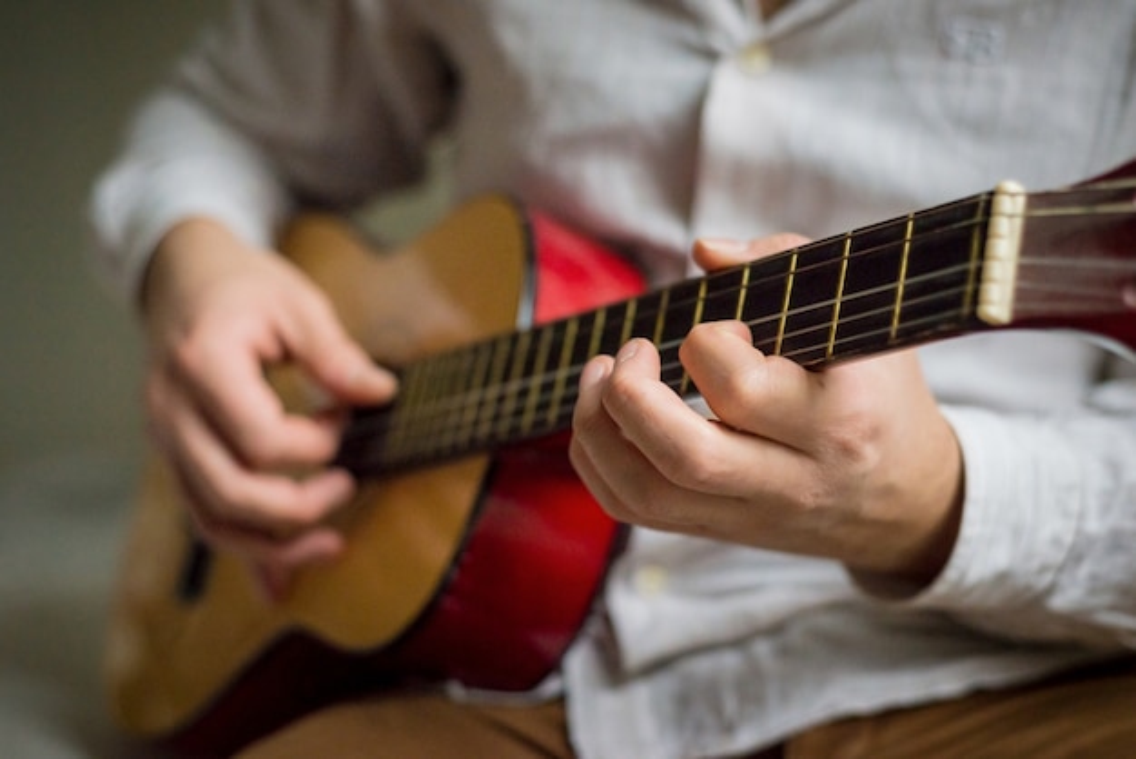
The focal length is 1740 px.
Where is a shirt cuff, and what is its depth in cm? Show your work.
Position in the image: (1008, 516)
Edge pixels: (988, 609), (1028, 418)
Span in the image = sqrt((1028 - 988)^2 + (609 - 418)^2) = 195 px
Physical span: about 7.5 cm
Depth = focal length * physical span / span in the image = 1740 * 7.5 / 195 = 66.9 cm
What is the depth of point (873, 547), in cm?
66.0
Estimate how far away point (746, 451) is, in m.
0.591
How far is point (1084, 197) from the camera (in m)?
0.555
